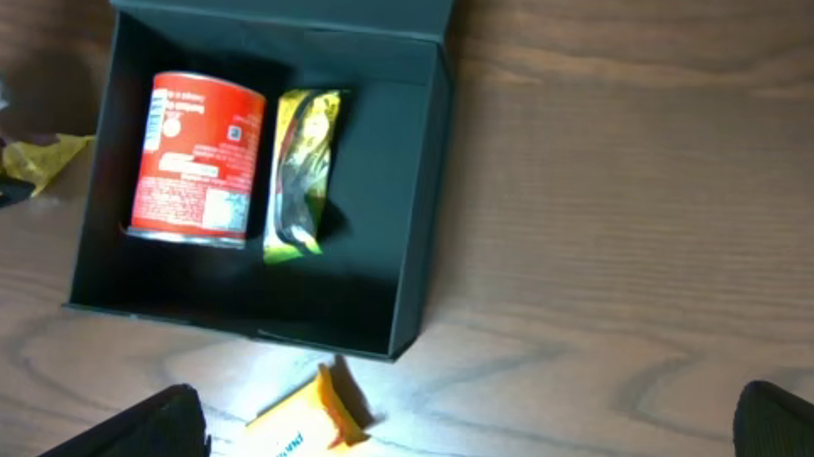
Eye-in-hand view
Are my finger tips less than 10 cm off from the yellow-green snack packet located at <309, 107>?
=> No.
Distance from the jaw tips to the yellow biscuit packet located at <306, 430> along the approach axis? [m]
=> 0.193 m from the fingertips.
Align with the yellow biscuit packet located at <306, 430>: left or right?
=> Left, judging by the image.
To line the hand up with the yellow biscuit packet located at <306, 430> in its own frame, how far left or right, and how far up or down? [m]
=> Shift 0.101 m to the left and 0.196 m down.
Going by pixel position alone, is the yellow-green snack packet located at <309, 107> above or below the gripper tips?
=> The yellow-green snack packet located at <309, 107> appears above the gripper tips in the frame.
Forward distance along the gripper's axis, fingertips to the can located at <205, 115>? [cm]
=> Still 25.2 cm.
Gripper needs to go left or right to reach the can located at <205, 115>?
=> I'm going with left.
